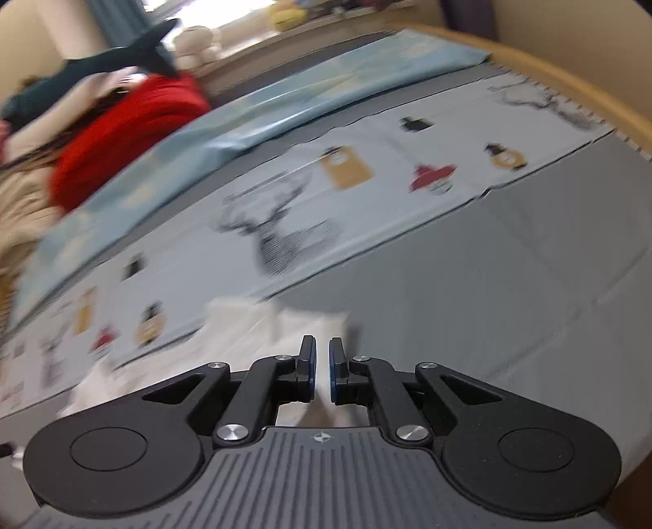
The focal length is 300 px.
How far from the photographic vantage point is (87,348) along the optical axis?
0.45 m

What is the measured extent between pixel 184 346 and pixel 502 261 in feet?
1.29

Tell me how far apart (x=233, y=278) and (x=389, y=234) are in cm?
21.9

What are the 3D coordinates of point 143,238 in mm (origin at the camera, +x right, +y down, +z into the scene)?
(-387, -74, 581)

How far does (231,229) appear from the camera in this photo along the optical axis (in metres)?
0.48

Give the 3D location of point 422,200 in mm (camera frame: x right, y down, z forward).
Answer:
(133, -95, 382)

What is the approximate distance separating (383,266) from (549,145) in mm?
362

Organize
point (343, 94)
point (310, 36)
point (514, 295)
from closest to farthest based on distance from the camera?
point (514, 295), point (343, 94), point (310, 36)

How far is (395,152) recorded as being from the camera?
0.46m

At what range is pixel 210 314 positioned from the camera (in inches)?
14.95

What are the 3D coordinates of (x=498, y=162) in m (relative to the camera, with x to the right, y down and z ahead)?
(0.262, -0.164, 0.379)

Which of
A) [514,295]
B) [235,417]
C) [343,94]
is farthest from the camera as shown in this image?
[343,94]

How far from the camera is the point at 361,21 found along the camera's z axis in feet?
3.23

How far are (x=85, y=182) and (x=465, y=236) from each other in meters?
0.98

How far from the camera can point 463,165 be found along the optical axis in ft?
1.30

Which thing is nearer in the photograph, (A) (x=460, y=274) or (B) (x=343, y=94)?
(A) (x=460, y=274)

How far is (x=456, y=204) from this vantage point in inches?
14.12

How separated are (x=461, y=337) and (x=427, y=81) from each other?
630 millimetres

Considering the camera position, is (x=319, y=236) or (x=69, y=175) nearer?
(x=319, y=236)

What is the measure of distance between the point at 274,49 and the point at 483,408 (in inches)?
53.88

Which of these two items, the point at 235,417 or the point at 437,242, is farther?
the point at 437,242

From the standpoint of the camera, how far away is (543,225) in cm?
29.5

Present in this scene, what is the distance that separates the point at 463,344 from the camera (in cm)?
26.0
